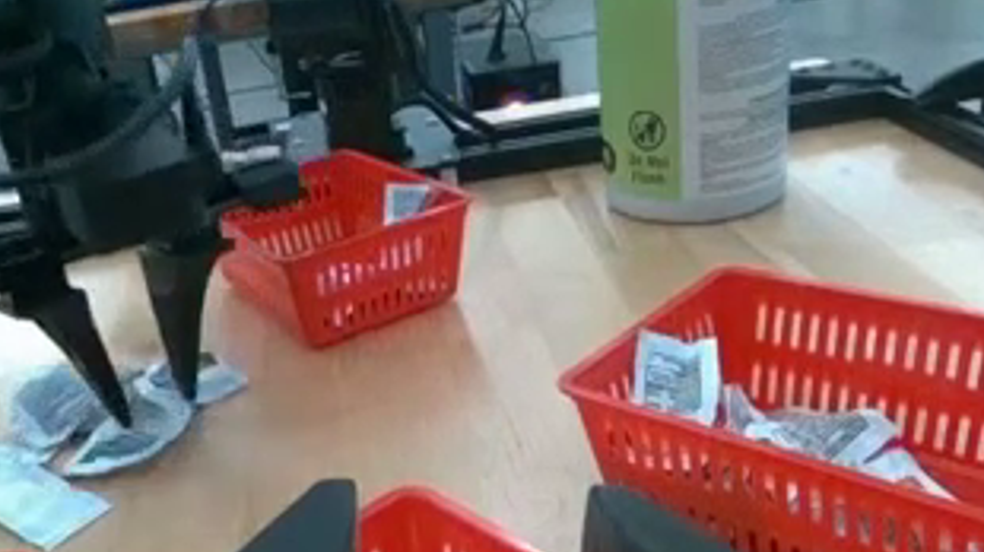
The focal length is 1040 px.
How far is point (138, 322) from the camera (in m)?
0.606
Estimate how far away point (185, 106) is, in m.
0.405
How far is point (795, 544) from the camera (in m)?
0.322
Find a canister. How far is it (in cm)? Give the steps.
Position in the image: (693, 14)
Edge pixels: (596, 20), (786, 12)
Size in pixels = √((786 − 596)² + (20 − 12)²) = 190 px
Physical size ≈ 10.1 cm
Depth = focal length × physical size ÷ size in pixels = 1040 × 10.1 ÷ 190 = 55.3 cm
